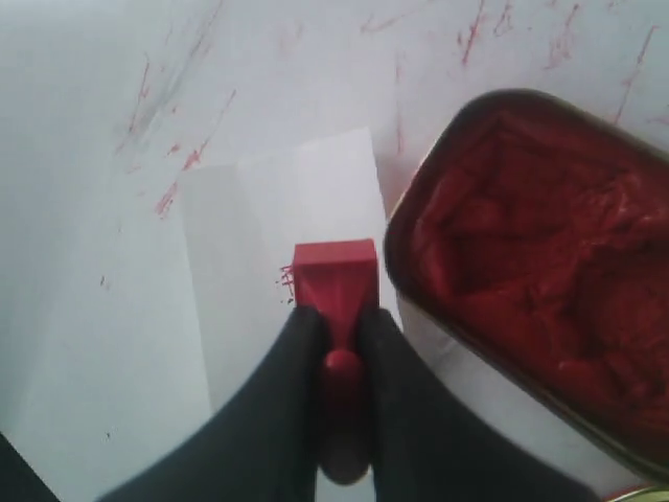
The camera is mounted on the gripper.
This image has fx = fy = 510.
Question: what is distance of the spot at pixel (151, 447) to the camera
Report lengths in mm. Use a full sentence.
Answer: In camera coordinates, the spot at pixel (151, 447) has a depth of 282 millimeters.

Question: Distance from the short round knob @ (342, 365) to the spot at pixel (151, 447), in mm? Use a full sentence.
Answer: The straight-line distance between the spot at pixel (151, 447) and the short round knob @ (342, 365) is 226 millimeters.

Question: As seen in the photo, which lies farther from the camera: the spot at pixel (100, 372) or the short round knob @ (342, 365)? Use a full sentence.
Answer: Ranking the spot at pixel (100, 372) and the short round knob @ (342, 365) by depth, the farther comes out as the spot at pixel (100, 372).

Question: How far is the spot at pixel (100, 372) from the spot at pixel (536, 162), in mm? Use a full sentence.
Answer: In the real scene, the spot at pixel (100, 372) and the spot at pixel (536, 162) are separated by 258 millimeters, point to point.

Question: Could you estimate how far the spot at pixel (599, 27) is from the camera, in mm? Use a full sentence.
Answer: From the viewpoint of this photo, the spot at pixel (599, 27) is 177 millimeters away.

Question: camera to the spot at pixel (536, 162) distance pls
Report lengths in mm. Use a full sentence.
Answer: The depth at the spot at pixel (536, 162) is 174 millimeters.

Question: What distance separates the spot at pixel (599, 27) from the spot at pixel (107, 232), in mm? Use a full sentence.
Answer: A string stretched from the spot at pixel (599, 27) to the spot at pixel (107, 232) would measure 254 millimeters.

Question: Give the depth of the spot at pixel (112, 256) relative to the camera. Report lengths in mm. Use a full sentence.
Answer: From where the picture was taken, the spot at pixel (112, 256) is about 288 millimeters away.

